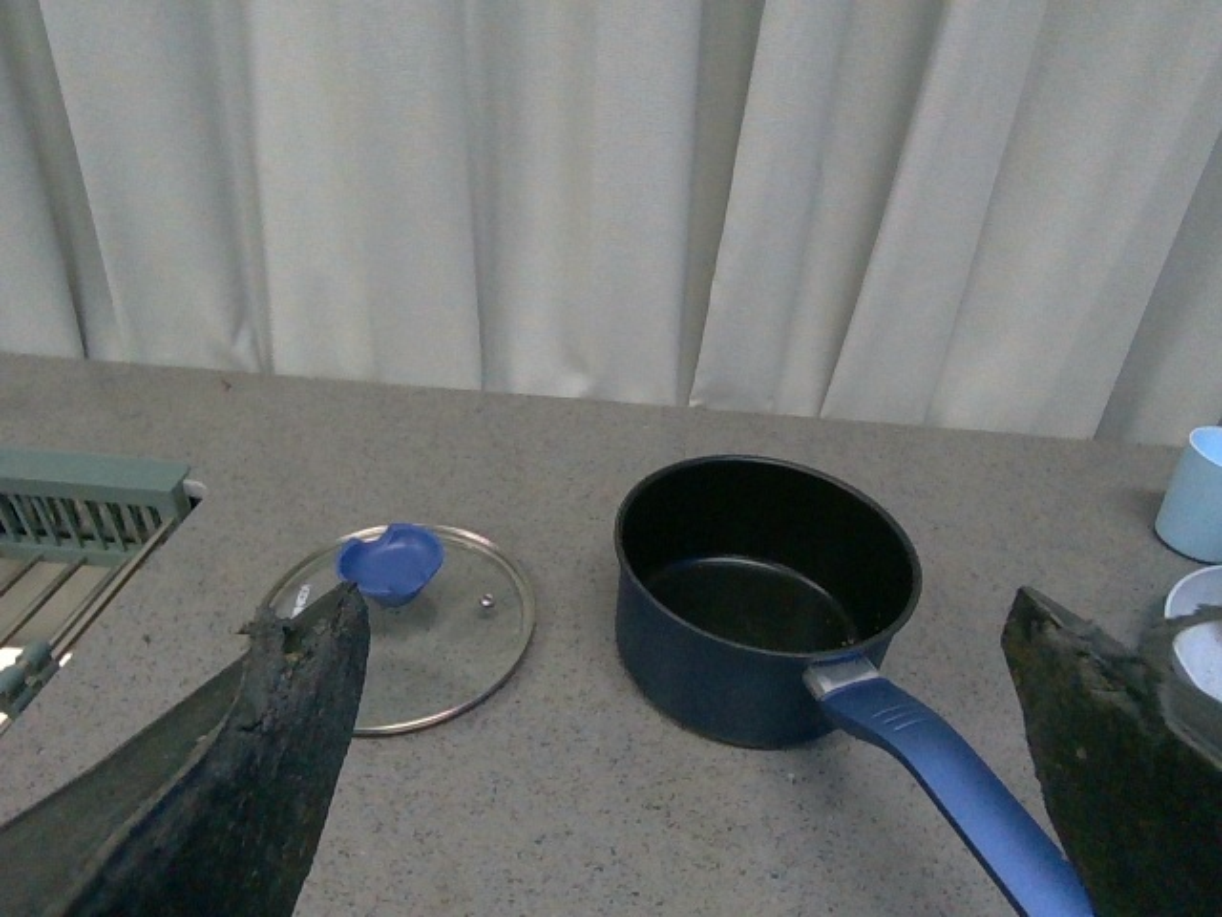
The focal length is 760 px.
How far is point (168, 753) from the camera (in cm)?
6.7
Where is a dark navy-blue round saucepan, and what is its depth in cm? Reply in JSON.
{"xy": [770, 583], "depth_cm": 51.3}
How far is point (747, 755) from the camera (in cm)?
41.1
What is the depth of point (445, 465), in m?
0.628
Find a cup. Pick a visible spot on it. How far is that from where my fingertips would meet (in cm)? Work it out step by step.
Where the fingertips would meet: at (687, 608), depth ≈ 10.2 cm
Cup: at (1190, 516), depth ≈ 57.2 cm
Ahead = object depth - fingertip depth = 57.2 - 10.2 = 47.0 cm
Right of the fingertips ≈ 43.0 cm
Down from the fingertips ≈ 1.7 cm
Total distance = √(ahead² + right² + down²) = √(47.0² + 43.0² + 1.7²) = 63.7 cm
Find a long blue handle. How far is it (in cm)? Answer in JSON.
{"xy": [875, 711], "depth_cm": 33.1}
